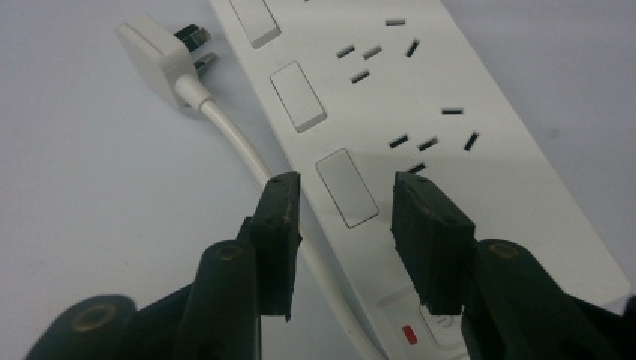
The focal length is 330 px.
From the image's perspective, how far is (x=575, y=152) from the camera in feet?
0.448

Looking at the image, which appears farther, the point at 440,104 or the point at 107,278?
the point at 107,278

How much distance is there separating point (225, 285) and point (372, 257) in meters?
0.074

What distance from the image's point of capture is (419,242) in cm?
8.0

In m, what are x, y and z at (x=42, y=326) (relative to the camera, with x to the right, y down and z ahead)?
(-0.148, 0.079, 0.175)

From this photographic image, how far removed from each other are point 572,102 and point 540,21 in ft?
0.130

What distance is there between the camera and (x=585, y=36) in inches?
5.56

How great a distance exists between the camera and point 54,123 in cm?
19.1

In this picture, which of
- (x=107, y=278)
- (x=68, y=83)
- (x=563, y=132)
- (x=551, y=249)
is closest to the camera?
(x=551, y=249)

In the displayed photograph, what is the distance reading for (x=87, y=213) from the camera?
0.586 feet

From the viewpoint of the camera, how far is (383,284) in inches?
4.78

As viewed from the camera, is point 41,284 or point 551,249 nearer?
point 551,249

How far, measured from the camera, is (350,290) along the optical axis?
0.145 meters

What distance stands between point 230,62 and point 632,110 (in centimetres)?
18.4

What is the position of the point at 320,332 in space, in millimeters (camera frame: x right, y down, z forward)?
(1, 69, 147)

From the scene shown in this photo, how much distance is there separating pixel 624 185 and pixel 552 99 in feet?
0.145

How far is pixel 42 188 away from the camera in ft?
0.612
